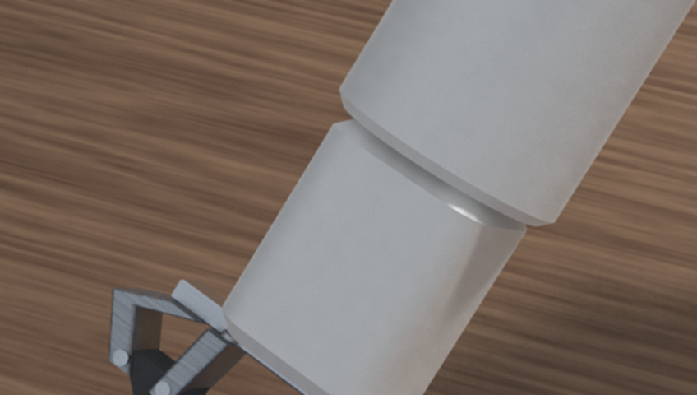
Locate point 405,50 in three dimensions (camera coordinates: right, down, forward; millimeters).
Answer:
(14, -36, 445)

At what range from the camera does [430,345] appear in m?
0.466

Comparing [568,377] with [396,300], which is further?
[568,377]

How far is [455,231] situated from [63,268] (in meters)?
0.280

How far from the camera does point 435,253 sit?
0.443 meters

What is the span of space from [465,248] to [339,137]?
0.042 m

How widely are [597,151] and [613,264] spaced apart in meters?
0.231

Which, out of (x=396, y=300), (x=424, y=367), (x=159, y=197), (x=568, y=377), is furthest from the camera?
(x=159, y=197)

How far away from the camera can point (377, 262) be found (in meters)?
0.446

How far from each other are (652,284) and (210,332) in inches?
9.77

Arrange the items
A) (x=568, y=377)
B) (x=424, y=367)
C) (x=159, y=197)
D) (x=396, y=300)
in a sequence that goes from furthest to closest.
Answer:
(x=159, y=197) > (x=568, y=377) > (x=424, y=367) > (x=396, y=300)

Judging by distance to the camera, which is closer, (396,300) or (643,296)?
(396,300)

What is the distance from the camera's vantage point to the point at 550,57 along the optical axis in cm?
43.4

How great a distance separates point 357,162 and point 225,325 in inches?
2.56

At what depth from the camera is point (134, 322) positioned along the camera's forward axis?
1.608ft

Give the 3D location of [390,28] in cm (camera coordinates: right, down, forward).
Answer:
(1.0, -4.2, 45.3)

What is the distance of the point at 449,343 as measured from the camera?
48.1cm

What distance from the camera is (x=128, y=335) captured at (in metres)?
0.490

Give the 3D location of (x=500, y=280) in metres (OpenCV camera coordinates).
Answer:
(0.056, 0.031, 0.681)

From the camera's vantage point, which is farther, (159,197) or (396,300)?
(159,197)

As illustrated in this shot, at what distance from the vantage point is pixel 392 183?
44.6cm

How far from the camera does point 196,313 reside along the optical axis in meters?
0.487

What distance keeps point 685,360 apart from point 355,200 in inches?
9.60
